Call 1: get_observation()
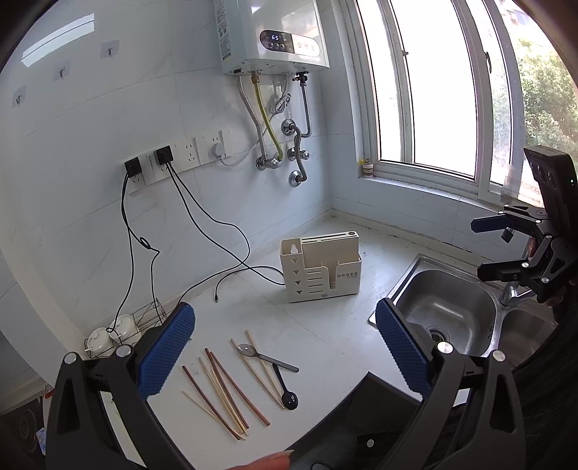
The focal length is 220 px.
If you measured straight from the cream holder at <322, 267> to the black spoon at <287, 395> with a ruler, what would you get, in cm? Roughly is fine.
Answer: approx. 32 cm
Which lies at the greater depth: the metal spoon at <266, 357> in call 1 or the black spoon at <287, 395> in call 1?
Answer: the metal spoon
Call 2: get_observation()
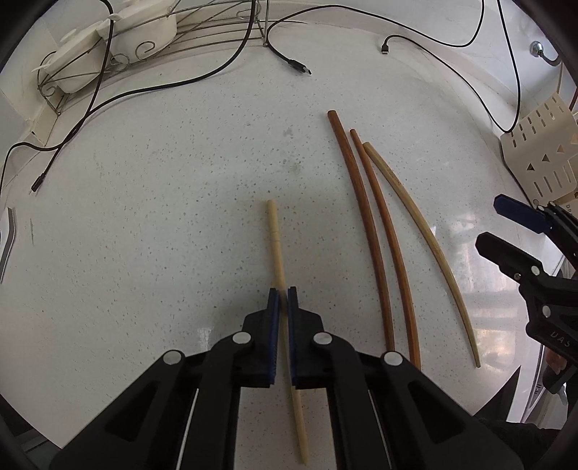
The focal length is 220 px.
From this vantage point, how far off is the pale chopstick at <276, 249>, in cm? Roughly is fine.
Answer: approx. 14 cm
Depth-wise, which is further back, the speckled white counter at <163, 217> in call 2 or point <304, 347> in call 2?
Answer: the speckled white counter at <163, 217> in call 2
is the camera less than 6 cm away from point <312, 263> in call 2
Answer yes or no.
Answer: no
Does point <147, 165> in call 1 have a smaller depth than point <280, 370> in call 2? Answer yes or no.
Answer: no
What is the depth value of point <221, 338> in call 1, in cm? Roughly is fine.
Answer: approx. 55 cm
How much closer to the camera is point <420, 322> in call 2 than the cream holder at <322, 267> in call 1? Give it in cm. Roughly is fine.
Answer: 43 cm
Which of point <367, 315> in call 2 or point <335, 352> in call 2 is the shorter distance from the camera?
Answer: point <335, 352> in call 2
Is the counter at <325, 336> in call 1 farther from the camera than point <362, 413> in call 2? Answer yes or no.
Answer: yes
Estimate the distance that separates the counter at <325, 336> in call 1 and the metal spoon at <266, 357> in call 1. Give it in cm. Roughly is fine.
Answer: approx. 15 cm
